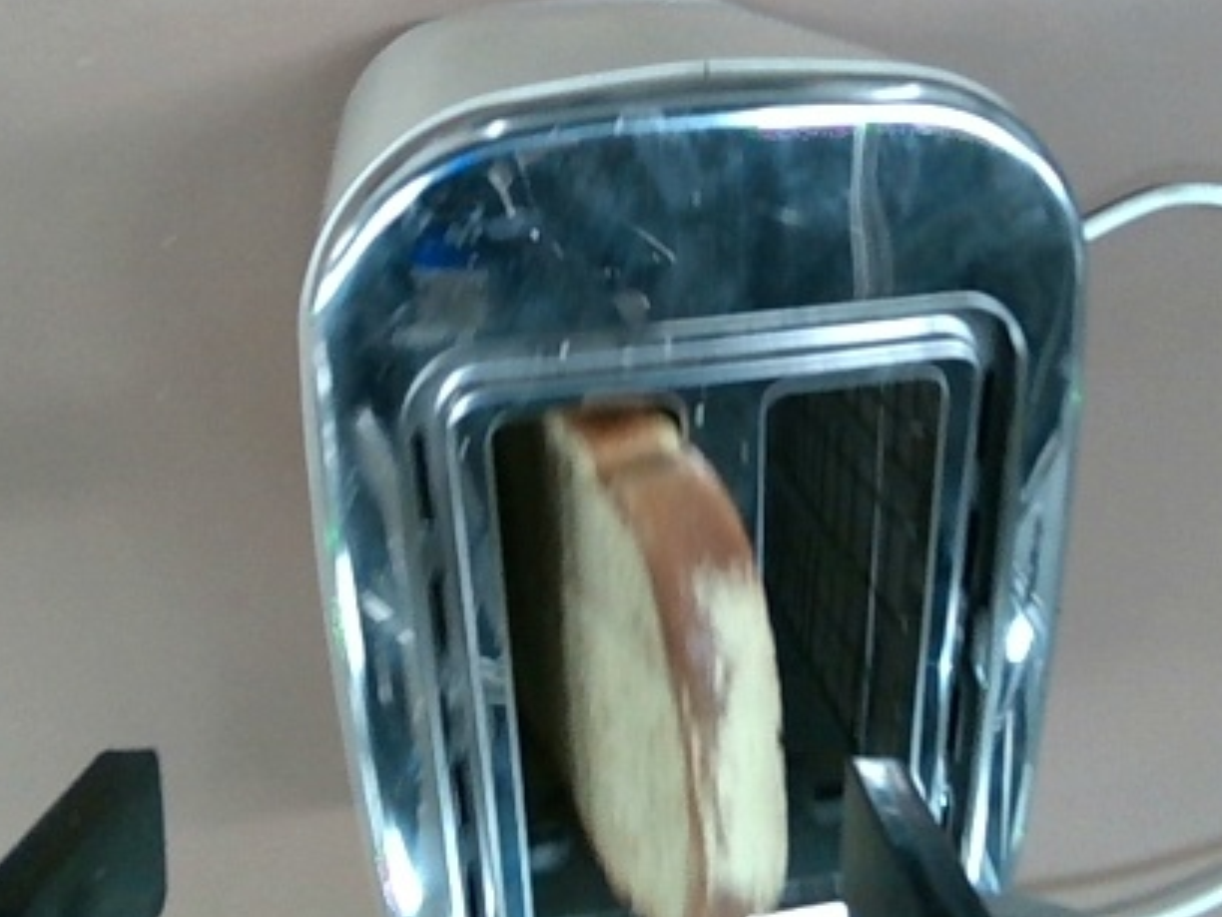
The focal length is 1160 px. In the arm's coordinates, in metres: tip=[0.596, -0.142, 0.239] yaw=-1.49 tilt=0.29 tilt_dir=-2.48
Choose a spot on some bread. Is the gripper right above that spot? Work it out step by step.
Bread: pixel (666, 657)
Where the gripper would land: (478, 560)
Offset right in the picture ≈ 0.028 m
Offset up in the picture ≈ -0.001 m
Picture right, in the arm's axes = (cos(yaw), sin(yaw)) = (cos(-1.49), sin(-1.49)) = (0.081, -0.997)
Picture up, in the arm's axes = (-sin(yaw), cos(yaw)) = (0.997, 0.081)
Move = offset right × picture right + offset up × picture up = 0.028 × (0.081, -0.997) + (-0.001) × (0.997, 0.081) = (0.001, -0.028) m
Goal = tip + move = (0.596, -0.142) + (0.001, -0.028) = (0.597, -0.170) m
Length of the move = √(0.001² + (-0.028)²) = 0.028 m
Lined up (within 0.02 m)? 0.028 ≥ 0.02, so no
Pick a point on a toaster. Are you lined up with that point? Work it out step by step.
Toaster: pixel (747, 223)
Where the gripper would land: (478, 560)
Offset right in the picture ≈ 0.049 m
Offset up in the picture ≈ 0.064 m
Picture right, in the arm's axes = (cos(yaw), sin(yaw)) = (cos(-1.49), sin(-1.49)) = (0.081, -0.997)
Picture up, in the arm's axes = (-sin(yaw), cos(yaw)) = (0.997, 0.081)
Move = offset right × picture right + offset up × picture up = 0.049 × (0.081, -0.997) + 0.064 × (0.997, 0.081) = (0.068, -0.044) m
Goal = tip + move = (0.596, -0.142) + (0.068, -0.044) = (0.664, -0.186) m
Length of the move = √(0.068² + (-0.044)²) = 0.081 m
Lined up (within 0.02 m)? 0.081 ≥ 0.02, so no
